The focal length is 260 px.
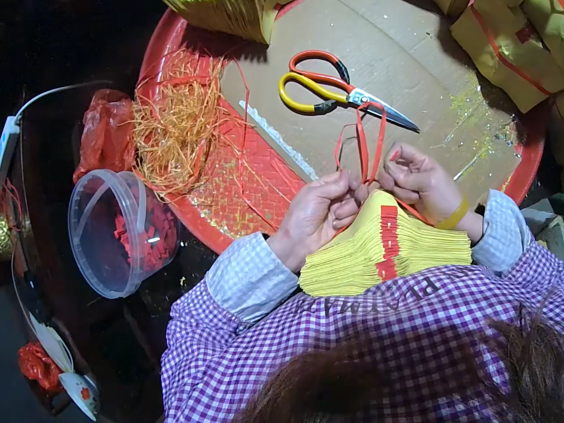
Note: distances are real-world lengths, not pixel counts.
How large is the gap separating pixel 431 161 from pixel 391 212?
0.297 ft

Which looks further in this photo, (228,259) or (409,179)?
(228,259)

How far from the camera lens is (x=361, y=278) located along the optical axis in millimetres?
253

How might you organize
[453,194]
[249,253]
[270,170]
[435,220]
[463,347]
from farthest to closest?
[270,170], [249,253], [435,220], [453,194], [463,347]

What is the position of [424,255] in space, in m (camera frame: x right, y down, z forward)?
(0.143, 0.044, 0.229)

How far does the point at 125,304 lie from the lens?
505mm

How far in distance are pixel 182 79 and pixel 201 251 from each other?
1.090ft

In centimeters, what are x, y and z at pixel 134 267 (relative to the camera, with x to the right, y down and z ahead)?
(-22.8, 8.2, 34.0)

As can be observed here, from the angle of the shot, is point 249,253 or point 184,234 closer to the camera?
point 249,253

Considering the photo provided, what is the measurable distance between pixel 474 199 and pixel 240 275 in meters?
0.36

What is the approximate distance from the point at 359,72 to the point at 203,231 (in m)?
0.37

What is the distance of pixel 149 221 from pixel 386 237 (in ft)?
1.49

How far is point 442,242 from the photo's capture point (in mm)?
222

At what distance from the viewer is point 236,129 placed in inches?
16.13

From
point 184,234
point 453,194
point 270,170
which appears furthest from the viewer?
point 184,234

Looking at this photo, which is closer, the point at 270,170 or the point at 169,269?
the point at 270,170

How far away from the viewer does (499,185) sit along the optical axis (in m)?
0.30

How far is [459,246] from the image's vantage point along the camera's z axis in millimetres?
217

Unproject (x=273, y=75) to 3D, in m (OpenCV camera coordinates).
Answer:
(-0.018, -0.220, 0.377)

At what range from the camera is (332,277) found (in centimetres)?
26.1

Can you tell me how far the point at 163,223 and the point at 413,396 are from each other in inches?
19.04

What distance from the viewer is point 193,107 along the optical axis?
0.41m

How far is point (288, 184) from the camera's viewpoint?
39.9cm
